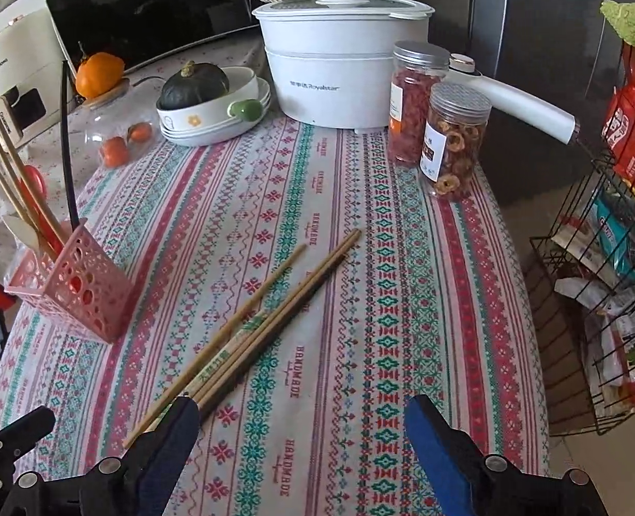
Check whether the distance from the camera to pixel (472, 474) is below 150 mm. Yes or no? Yes.
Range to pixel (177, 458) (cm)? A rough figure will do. 8
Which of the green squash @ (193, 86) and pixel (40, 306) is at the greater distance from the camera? green squash @ (193, 86)
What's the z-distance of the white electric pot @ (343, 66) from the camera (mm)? 322
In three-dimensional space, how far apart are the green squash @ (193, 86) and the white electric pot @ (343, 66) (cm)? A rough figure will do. 20
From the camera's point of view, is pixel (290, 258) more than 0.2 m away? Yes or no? Yes.
